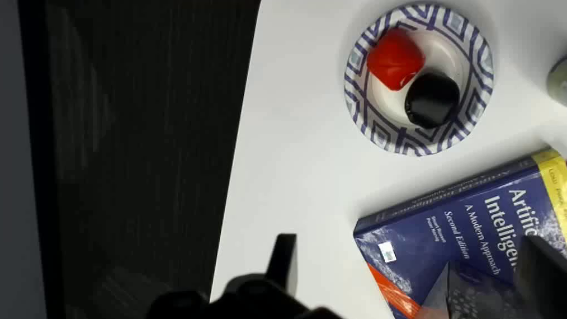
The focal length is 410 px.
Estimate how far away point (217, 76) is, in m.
1.272
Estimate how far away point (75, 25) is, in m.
1.323
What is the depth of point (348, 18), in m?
0.446
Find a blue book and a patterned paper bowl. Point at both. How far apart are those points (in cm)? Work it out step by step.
Blue book: at (463, 224), depth ≈ 46.0 cm
Patterned paper bowl: at (450, 41), depth ≈ 42.2 cm
Difference in the image plane ≈ 19.2 cm
Depth difference = 46.0 − 42.2 = 3.8 cm
Straight-line distance = √(difference in the image plane² + depth difference²) = √(19.2² + 3.8²) = 19.6 cm
